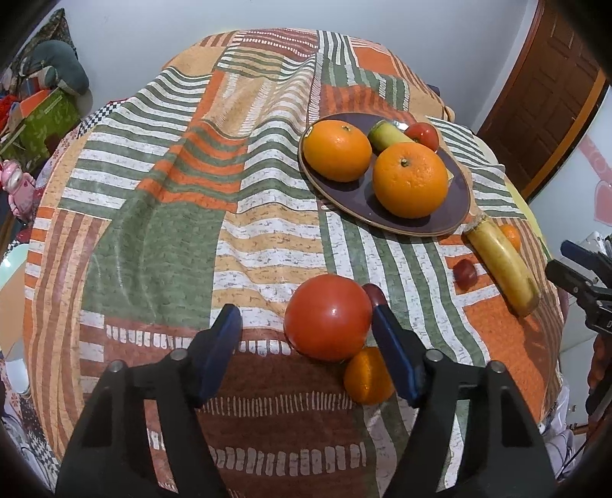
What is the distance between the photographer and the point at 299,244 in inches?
6.74

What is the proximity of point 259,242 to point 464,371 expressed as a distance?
147 mm

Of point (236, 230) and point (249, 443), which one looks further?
point (236, 230)

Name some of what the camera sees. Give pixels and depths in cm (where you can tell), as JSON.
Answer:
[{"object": "big red tomato", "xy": [328, 317], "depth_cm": 10.8}, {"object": "dark plate", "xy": [344, 194], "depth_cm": 20.4}, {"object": "wooden door", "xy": [551, 96]}, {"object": "dark plum", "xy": [373, 293]}, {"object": "blanket", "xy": [161, 230], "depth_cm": 15.4}]

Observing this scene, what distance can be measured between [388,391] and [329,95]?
37.7 centimetres

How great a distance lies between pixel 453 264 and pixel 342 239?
0.105 m

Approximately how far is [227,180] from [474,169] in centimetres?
32.0

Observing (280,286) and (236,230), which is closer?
(280,286)

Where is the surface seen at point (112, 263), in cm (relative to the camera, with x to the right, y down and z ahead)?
(-13.6, 1.2, 12.3)

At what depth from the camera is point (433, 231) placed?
7.19 inches

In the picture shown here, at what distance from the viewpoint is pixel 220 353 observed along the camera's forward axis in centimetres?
8.4

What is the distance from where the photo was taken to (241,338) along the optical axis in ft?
0.399

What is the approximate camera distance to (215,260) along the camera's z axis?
0.490 ft

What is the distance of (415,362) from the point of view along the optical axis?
69 millimetres

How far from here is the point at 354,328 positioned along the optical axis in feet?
0.357

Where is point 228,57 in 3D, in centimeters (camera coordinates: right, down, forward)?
(-14.6, -35.1, 31.2)

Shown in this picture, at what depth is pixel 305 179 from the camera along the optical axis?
20.9 centimetres

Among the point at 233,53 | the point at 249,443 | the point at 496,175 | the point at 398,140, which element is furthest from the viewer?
the point at 233,53
